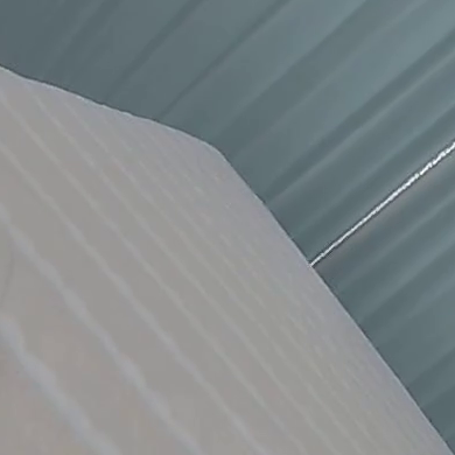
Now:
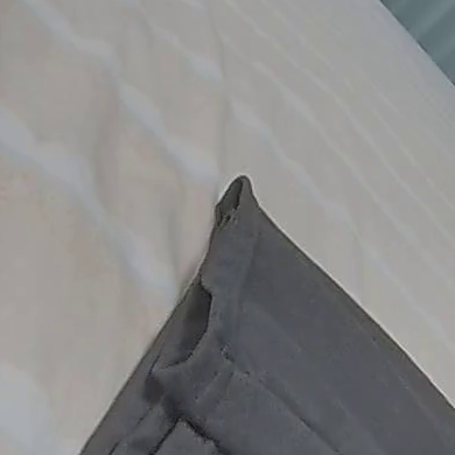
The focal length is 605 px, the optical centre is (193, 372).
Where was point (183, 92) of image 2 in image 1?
out of view
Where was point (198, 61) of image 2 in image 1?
out of view
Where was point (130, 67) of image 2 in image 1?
out of view
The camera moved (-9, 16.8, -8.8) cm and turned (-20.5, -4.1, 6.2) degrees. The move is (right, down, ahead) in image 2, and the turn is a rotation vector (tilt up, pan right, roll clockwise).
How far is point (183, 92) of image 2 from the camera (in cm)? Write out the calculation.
Same point in image 1: out of view, so can't triangulate
Depth by eye: about 27.0 cm
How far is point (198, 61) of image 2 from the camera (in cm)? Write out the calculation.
Same point in image 1: out of view, so can't triangulate
Depth by eye: about 30.0 cm
